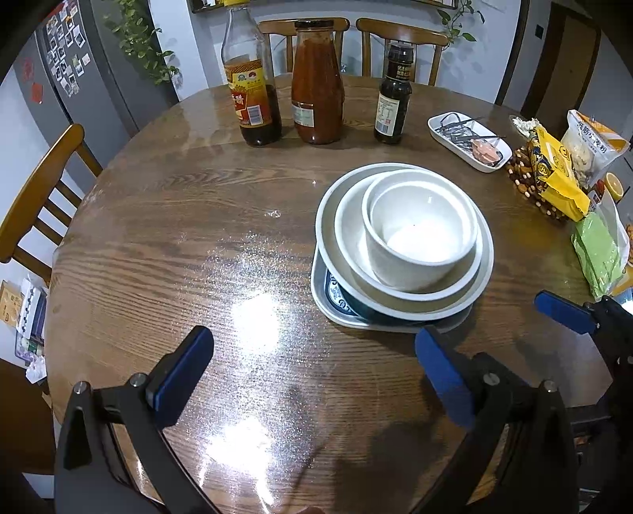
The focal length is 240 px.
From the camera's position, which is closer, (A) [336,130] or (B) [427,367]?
(B) [427,367]

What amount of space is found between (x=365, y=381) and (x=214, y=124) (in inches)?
18.47

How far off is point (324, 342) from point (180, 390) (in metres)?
0.135

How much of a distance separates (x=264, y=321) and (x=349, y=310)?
0.074 meters

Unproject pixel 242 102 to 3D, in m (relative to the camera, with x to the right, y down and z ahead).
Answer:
(-0.097, -0.202, 0.256)

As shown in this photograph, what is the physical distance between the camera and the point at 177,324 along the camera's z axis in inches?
7.91

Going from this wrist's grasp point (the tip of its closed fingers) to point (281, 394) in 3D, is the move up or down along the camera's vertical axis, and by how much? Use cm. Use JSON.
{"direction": "down", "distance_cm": 7.5}

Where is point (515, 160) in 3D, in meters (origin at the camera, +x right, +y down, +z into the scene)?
(0.341, -0.169, 0.289)

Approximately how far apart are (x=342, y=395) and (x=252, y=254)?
0.156m

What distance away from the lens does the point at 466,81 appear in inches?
36.94

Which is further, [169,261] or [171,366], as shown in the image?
[169,261]

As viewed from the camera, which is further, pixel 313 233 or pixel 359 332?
pixel 313 233

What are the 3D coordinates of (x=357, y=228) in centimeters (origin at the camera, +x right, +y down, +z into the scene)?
(2.9, -2.2, 17.5)

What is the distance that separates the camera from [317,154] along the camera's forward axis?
1.012 ft

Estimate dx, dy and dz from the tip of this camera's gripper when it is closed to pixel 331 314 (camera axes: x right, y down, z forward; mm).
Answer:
(11, 7, 49)

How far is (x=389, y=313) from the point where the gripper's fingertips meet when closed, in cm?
4.2

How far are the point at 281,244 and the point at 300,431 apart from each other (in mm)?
174

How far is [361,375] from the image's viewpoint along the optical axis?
17.8cm

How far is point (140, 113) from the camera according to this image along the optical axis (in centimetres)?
81.2

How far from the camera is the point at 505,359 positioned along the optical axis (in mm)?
169

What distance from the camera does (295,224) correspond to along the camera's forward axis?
25.2 cm

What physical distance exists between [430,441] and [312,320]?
15.2cm

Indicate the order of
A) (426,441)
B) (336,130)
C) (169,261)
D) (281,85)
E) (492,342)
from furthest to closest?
(281,85), (336,130), (169,261), (492,342), (426,441)

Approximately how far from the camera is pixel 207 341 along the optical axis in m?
0.099

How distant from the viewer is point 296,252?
0.771 ft

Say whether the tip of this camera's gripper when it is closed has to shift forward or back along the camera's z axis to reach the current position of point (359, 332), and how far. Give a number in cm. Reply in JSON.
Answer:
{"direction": "forward", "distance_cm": 6.5}

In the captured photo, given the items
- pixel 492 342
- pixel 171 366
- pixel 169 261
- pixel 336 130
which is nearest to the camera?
pixel 171 366
